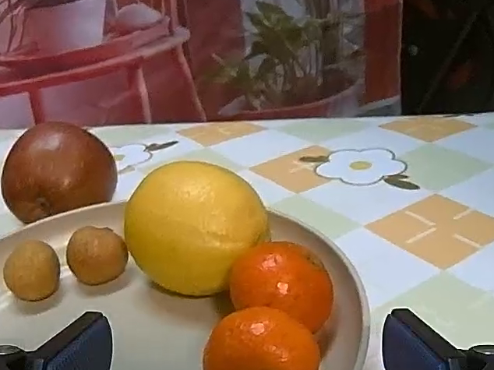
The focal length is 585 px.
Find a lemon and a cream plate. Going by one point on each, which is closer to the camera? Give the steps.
Lemon: pixel (197, 228), depth ≈ 22.2 cm
Cream plate: pixel (351, 341), depth ≈ 18.1 cm
Comparison: 18.1 < 22.2
Closer: cream plate
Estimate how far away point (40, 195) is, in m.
0.297
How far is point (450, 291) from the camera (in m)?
0.234
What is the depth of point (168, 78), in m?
1.037
